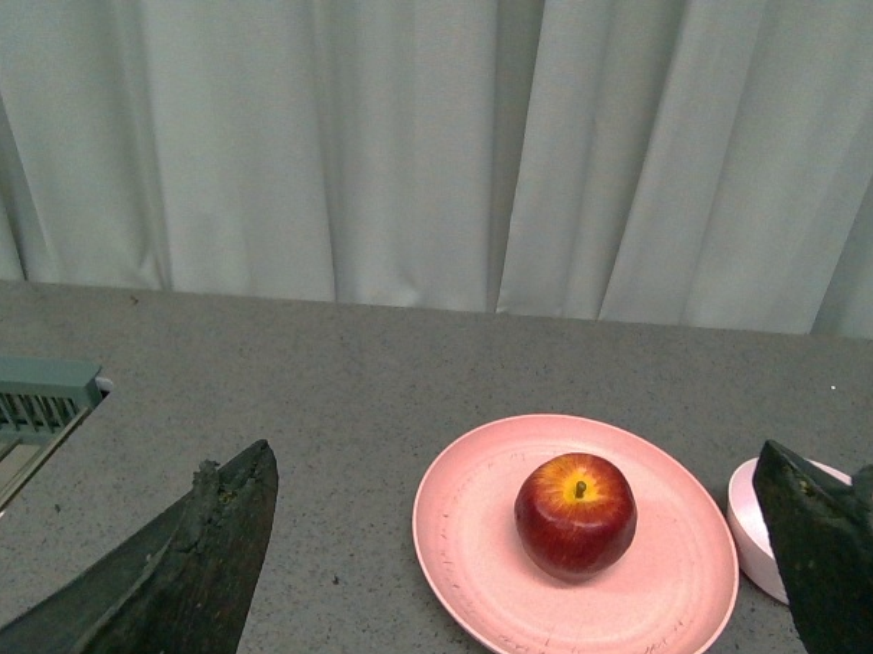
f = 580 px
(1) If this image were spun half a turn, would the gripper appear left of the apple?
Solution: No
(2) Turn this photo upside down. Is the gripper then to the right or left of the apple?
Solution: Right
